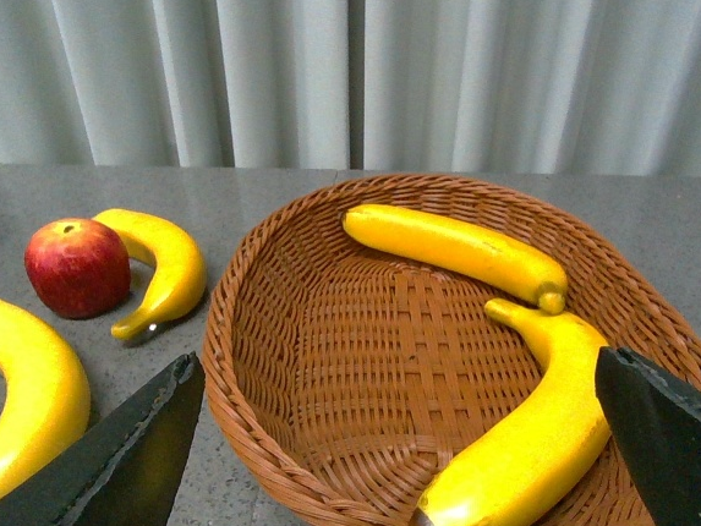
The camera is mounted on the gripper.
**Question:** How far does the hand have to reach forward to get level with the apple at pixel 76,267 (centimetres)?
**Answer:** 21.4

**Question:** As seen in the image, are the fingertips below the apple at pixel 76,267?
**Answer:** yes

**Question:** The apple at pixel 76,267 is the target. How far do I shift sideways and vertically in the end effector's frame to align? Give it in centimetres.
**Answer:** 19.8 to the left; 11.0 down

